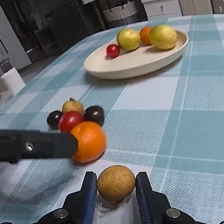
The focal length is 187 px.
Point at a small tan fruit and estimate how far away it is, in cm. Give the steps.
Location: (116, 183)
Endpoints: (105, 168), (125, 197)
Size in pixels = √((125 - 105)² + (197 - 168)²) = 35 px
True size ≈ 2.3 cm
Depth = focal length · true size / size in pixels = 187 · 2.3 / 35 = 12.3 cm
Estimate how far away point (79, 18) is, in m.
1.782
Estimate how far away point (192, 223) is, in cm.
6.8
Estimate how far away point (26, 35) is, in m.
2.360
